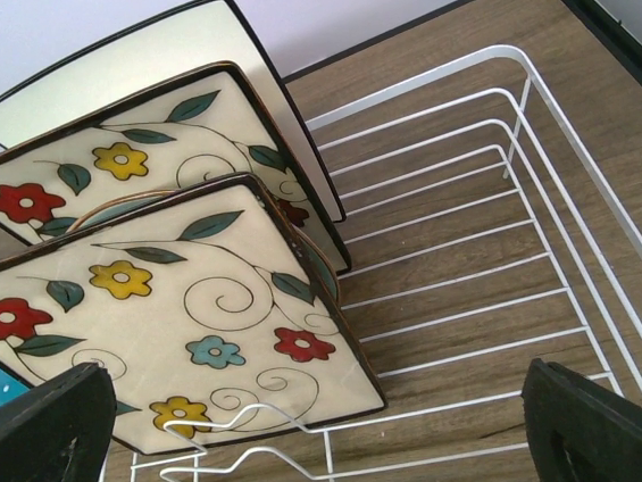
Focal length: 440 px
[INFO] pixel (172, 212) vs pixel (460, 431) nearer: pixel (172, 212)
[INFO] proximity winner pixel (251, 185) vs pixel (530, 212): pixel (251, 185)
[INFO] pixel (632, 147) depth estimate: 37 cm
[INFO] more distant of pixel (74, 290) / pixel (76, 234): pixel (74, 290)
[INFO] distance pixel (632, 147) to pixel (460, 431): 27 cm
